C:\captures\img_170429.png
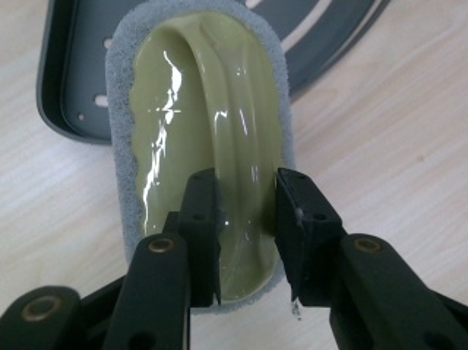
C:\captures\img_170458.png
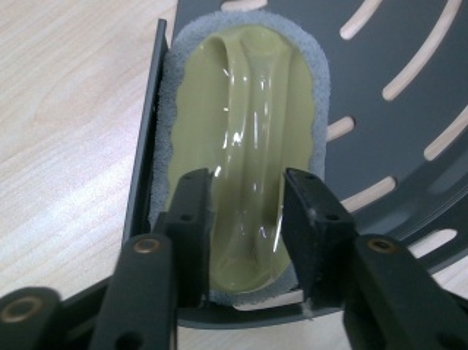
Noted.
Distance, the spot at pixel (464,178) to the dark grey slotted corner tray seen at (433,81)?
5.7 cm
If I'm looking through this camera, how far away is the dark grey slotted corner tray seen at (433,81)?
18.2 cm
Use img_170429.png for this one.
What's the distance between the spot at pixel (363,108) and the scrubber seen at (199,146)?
18.3 cm
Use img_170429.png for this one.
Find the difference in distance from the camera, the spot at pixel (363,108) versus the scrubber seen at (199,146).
13.4 cm
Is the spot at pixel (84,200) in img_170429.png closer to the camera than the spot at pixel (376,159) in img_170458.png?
no
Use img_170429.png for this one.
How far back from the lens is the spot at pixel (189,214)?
7.8 cm
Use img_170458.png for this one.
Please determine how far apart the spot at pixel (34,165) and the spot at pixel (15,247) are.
4.4 cm
